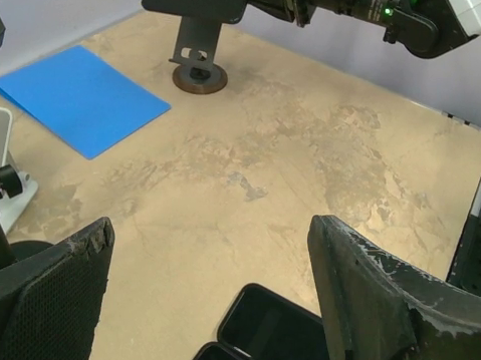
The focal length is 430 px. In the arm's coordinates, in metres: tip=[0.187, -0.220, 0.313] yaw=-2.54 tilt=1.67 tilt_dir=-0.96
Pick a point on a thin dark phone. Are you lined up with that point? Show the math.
Thin dark phone: at (275, 332)
Where the gripper would land if lowered vertically: below the image
Offset right in the image ≈ 0.063 m
Offset up in the image ≈ 0.105 m
Image right, in the arm's axes = (cos(yaw), sin(yaw)) = (cos(-2.54), sin(-2.54)) = (-0.824, -0.566)
Image up, in the arm's axes = (-sin(yaw), cos(yaw)) = (0.566, -0.824)
Move = offset right × image right + offset up × image up = 0.063 × (-0.824, -0.566) + 0.105 × (0.566, -0.824) = (0.008, -0.122) m
Goal = tip + move = (0.187, -0.220) + (0.008, -0.122) = (0.195, -0.342) m
Length of the move = √(0.008² + (-0.122)²) = 0.122 m
Lined up (within 0.02 m)? 0.122 ≥ 0.02, so no
